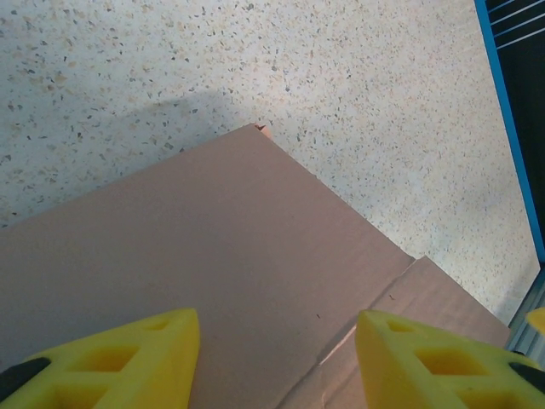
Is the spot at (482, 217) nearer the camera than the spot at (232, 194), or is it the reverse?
The spot at (232, 194)
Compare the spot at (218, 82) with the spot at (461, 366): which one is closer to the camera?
The spot at (461, 366)
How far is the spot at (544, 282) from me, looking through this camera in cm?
51.8 centimetres
